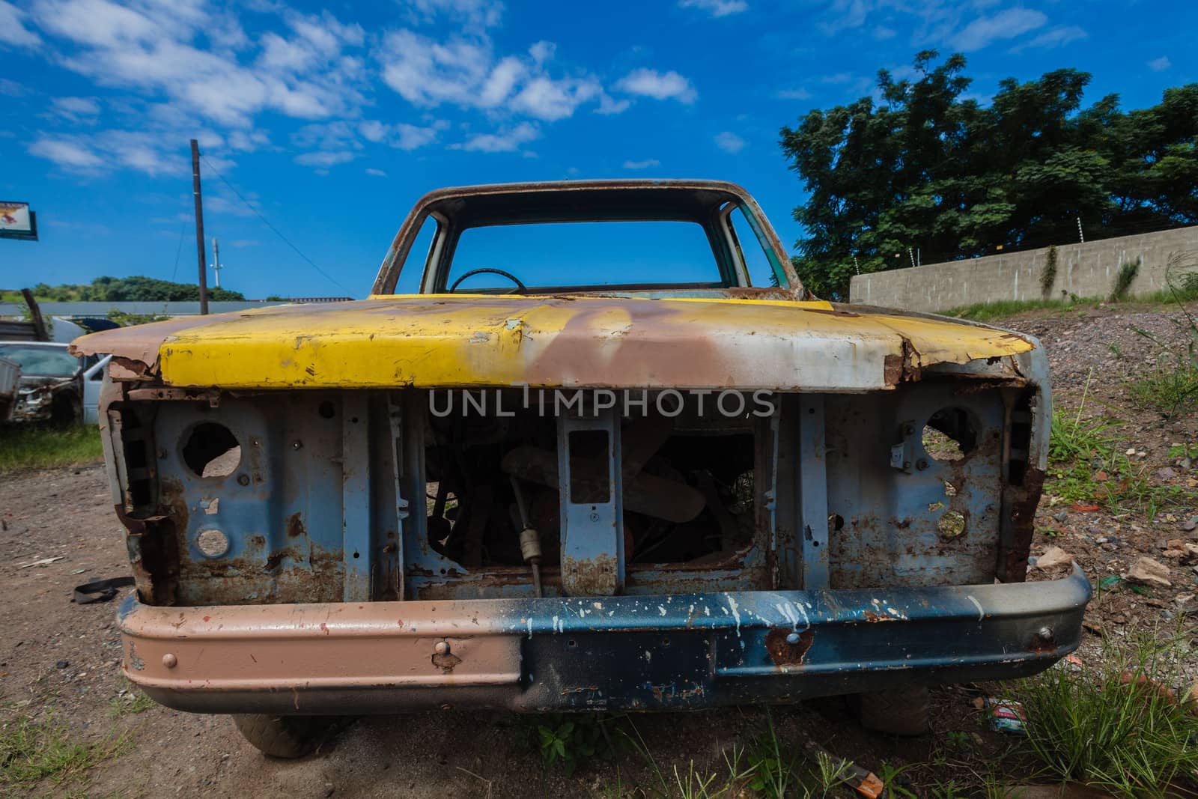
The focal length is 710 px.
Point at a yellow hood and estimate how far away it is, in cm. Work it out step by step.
Pixel: (548, 345)
Edge pixels: (73, 345), (1029, 345)
Apparent size = 1029 − 73 = 956 px
Physical size ≈ 182.0 cm
Distance from the camera = focal length × physical size ÷ apparent size = 710 × 182.0 ÷ 956 = 135.2 cm
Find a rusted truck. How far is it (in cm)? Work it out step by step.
Pixel: (578, 483)
Edge pixels: (117, 483), (1038, 475)
Apparent size = √((1038 − 117)² + (483 − 475)²) = 921 px
Physical size ≈ 198.3 cm
Distance from the camera = focal length × physical size ÷ apparent size = 710 × 198.3 ÷ 921 = 152.9 cm
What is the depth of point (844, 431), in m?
1.60
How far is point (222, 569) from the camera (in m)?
1.56
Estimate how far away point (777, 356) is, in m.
1.35
